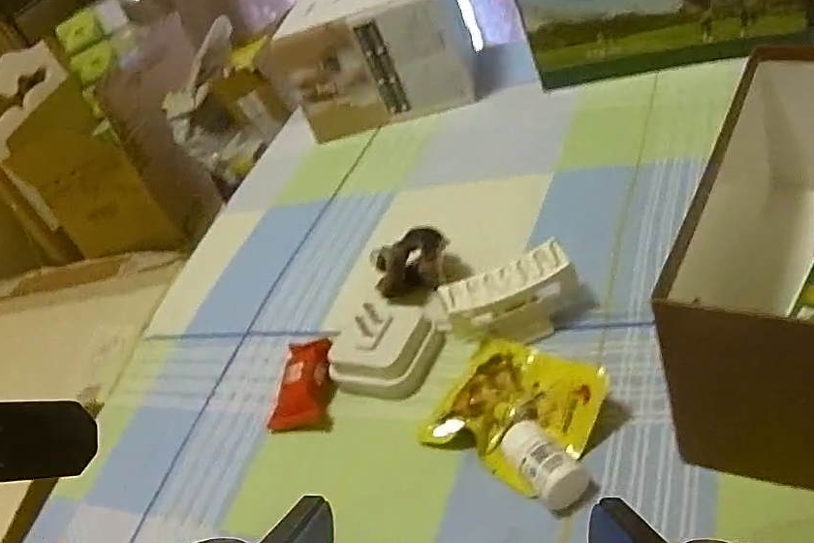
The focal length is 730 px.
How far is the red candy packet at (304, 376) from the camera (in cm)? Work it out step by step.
True span ≈ 6.6 cm
Opposite edges: (297, 431), (310, 339)
Span in pixels = sqrt((310 - 297)^2 + (431 - 339)^2) = 93 px
Depth = focal length * true span / span in pixels = 730 * 6.6 / 93 = 51.8 cm
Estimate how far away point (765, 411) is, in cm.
30.7
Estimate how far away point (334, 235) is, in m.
0.637
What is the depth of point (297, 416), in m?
0.476
